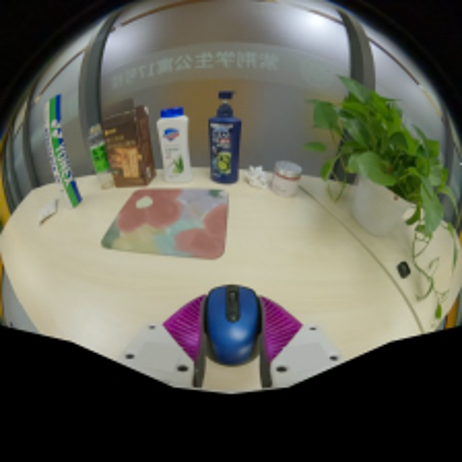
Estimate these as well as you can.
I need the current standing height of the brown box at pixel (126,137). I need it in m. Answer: 0.224 m
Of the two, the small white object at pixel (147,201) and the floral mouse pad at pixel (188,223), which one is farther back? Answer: The small white object
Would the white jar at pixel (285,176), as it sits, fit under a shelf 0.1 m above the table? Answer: Yes
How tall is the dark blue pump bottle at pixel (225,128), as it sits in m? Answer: 0.212 m
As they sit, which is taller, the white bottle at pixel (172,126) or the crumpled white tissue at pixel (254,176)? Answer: The white bottle
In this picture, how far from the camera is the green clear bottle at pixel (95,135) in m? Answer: 0.341 m
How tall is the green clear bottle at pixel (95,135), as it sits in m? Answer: 0.196 m
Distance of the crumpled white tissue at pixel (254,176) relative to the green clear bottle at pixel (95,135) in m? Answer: 0.475 m
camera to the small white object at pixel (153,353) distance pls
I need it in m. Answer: 0.067 m
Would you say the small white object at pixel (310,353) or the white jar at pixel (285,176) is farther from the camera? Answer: The white jar
